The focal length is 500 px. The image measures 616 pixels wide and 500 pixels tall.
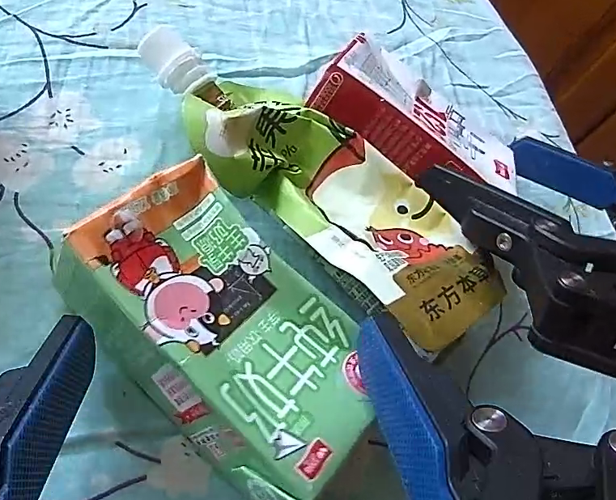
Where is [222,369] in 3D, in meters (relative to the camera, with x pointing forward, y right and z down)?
(0.107, -0.018, 0.026)

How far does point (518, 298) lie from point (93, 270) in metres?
0.164

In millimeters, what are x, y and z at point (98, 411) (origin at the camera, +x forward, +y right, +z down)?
(115, -52, 43)

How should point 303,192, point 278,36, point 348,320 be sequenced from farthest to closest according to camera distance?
point 278,36 → point 303,192 → point 348,320

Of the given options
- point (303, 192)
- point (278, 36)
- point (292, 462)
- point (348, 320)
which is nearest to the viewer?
point (292, 462)

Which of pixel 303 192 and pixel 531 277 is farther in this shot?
pixel 303 192

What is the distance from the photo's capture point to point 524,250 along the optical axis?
0.124 m

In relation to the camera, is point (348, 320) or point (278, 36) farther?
point (278, 36)

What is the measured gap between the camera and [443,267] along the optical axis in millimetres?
133

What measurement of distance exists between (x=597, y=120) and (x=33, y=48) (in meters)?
0.673

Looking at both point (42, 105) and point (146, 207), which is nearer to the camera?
point (146, 207)

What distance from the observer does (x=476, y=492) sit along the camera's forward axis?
0.234ft

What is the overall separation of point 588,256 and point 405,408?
0.200 ft

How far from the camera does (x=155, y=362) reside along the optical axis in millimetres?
107

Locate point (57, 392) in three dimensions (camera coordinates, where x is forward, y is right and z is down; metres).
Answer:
(0.088, -0.049, 0.030)

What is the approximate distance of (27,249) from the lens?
123 millimetres

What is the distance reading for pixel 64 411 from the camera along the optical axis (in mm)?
91

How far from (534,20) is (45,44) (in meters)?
0.640

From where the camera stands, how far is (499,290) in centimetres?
14.2

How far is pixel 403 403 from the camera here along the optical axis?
94mm

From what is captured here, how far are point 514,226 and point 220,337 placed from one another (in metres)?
0.083

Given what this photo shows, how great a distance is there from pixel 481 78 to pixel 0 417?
269mm

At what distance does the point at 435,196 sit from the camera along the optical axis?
147 mm
